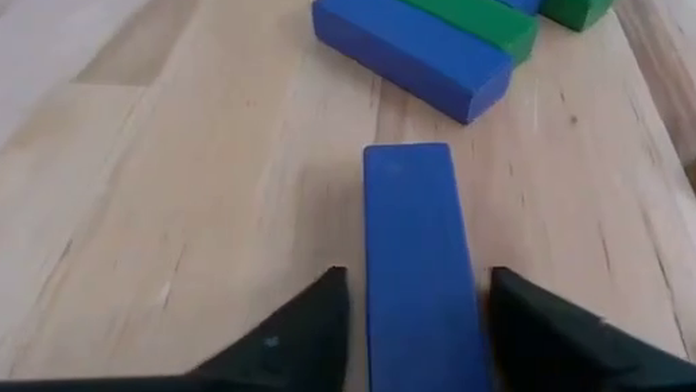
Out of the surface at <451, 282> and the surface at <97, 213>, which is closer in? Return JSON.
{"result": "surface at <451, 282>"}
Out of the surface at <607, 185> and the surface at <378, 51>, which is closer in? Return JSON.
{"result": "surface at <607, 185>"}
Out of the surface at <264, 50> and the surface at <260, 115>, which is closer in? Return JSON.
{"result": "surface at <260, 115>"}
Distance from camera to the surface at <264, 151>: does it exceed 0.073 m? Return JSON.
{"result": true}
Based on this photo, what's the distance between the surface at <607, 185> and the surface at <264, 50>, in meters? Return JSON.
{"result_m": 0.114}
